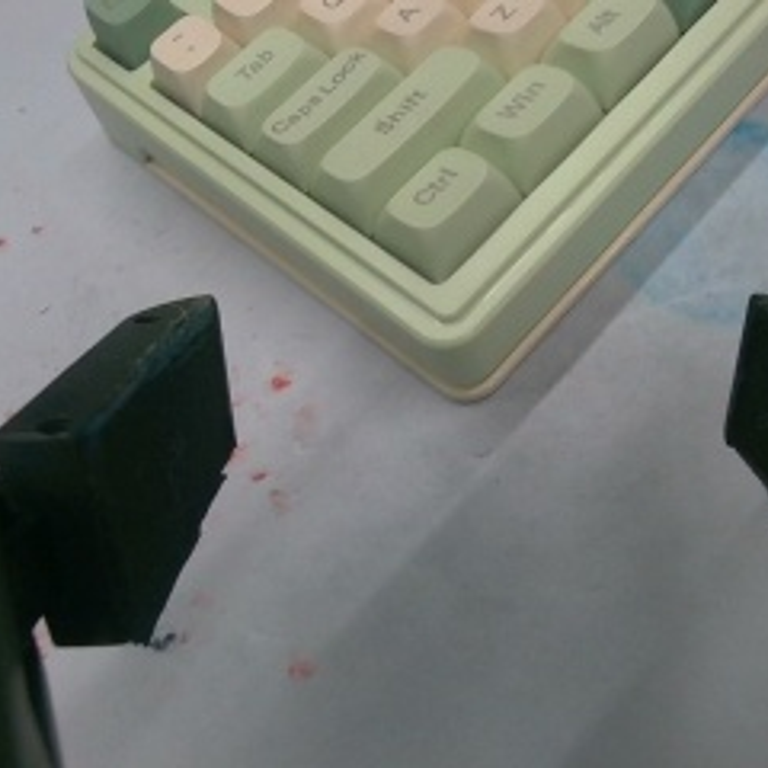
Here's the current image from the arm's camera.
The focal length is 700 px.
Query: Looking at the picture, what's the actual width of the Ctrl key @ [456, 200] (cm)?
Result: ~2.2 centimetres
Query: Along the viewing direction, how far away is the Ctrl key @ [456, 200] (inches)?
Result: ~4.7 inches
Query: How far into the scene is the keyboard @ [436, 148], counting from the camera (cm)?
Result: ~13.1 centimetres
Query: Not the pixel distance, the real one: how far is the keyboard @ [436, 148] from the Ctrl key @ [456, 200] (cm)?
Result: ~1.7 centimetres
